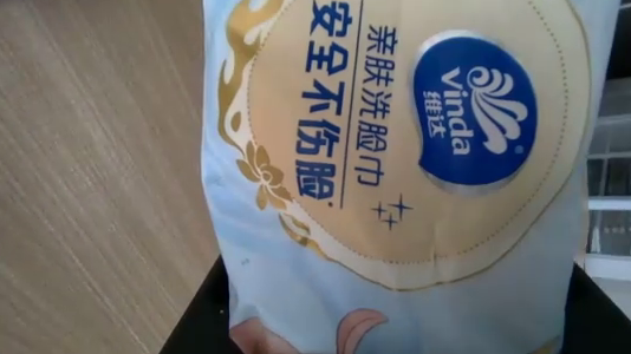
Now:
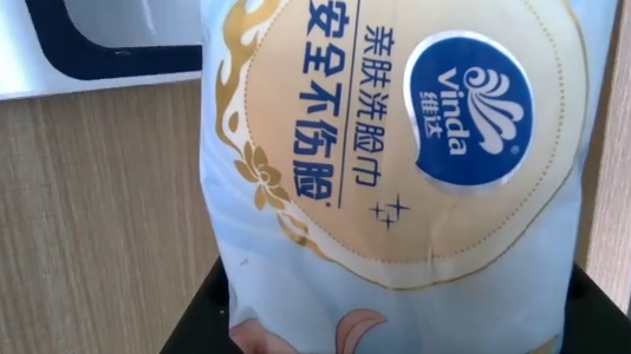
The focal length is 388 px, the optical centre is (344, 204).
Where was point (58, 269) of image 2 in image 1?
[96, 118]
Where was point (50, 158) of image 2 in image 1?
[58, 35]
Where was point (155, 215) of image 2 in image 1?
[154, 73]
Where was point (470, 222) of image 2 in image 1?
moved
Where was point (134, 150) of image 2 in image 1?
[117, 22]
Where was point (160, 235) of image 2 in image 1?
[163, 89]
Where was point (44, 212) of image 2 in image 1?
[70, 76]
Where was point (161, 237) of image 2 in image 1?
[165, 91]
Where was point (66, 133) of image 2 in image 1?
[61, 14]
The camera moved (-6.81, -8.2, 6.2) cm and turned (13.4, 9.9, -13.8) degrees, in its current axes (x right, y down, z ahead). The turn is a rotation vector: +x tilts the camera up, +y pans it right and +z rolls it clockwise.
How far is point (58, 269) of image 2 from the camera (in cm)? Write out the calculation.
In image 1: (96, 118)
Lens distortion: small
Without the rotation = (96, 118) rotated by (-13.4, -9.9, 13.8) degrees = (25, 135)
Disparity in y = 135 − 269 = -134 px
Pixels from centre = 135 − 204 = -69 px
Depth = (focal length × move down − pixels from centre × move ahead) ÷ disparity = (388 × (-8.2) − (-69) × 6.2) ÷ (-134) = (-3181.6 − (-427.8)) ÷ (-134) = -2753.8 ÷ (-134) = 20.6 cm
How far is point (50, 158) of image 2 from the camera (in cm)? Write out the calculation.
In image 1: (58, 35)
Lens distortion: small
Without the rotation = (58, 35) rotated by (-13.4, -9.9, 13.8) degrees = (18, 46)
Disparity in y = 46 − 158 = -112 px
Pixels from centre = 46 − 204 = -158 px
Depth = (focal length × move down − pixels from centre × move ahead) ÷ disparity = (388 × (-8.2) − (-158) × 6.2) ÷ (-112) = (-3181.6 − (-979.6)) ÷ (-112) = -2202 ÷ (-112) = 19.7 cm
